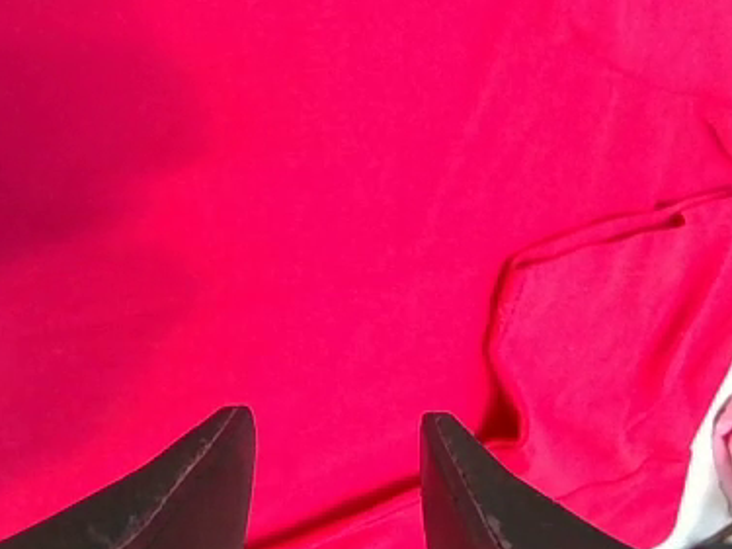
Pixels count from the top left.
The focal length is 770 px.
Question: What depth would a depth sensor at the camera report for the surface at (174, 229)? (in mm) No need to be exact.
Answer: 196 mm.

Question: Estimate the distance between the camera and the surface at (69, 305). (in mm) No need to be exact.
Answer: 186 mm.

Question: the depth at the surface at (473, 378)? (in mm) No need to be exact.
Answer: 306 mm.

